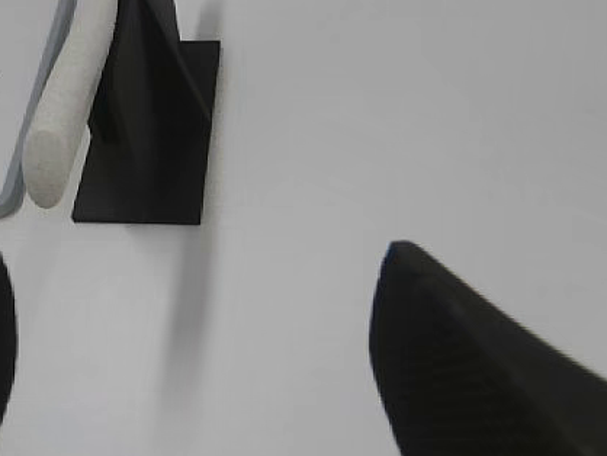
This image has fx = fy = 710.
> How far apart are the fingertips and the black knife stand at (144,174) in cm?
28.5
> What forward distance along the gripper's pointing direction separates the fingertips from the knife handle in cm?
15.0
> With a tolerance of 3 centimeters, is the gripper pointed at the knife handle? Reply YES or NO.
NO
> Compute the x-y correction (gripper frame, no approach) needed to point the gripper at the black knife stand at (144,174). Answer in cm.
2.5 left, 10.3 down
